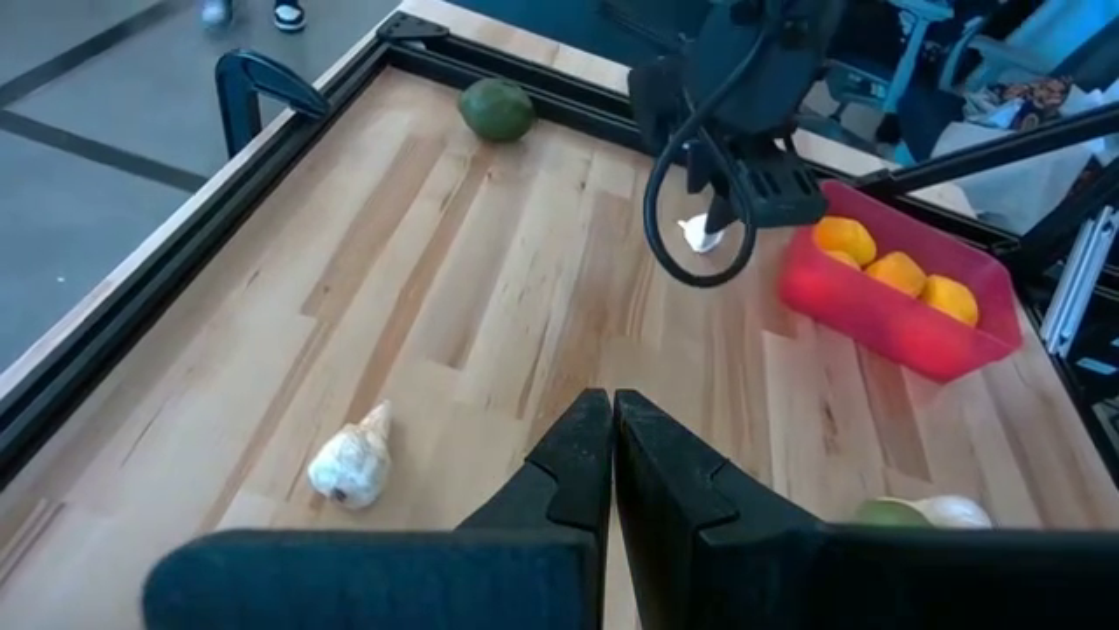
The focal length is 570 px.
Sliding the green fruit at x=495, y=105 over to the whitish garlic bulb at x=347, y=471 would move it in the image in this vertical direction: down.
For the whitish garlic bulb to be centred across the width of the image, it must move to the right.
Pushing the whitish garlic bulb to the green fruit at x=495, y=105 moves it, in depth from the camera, farther
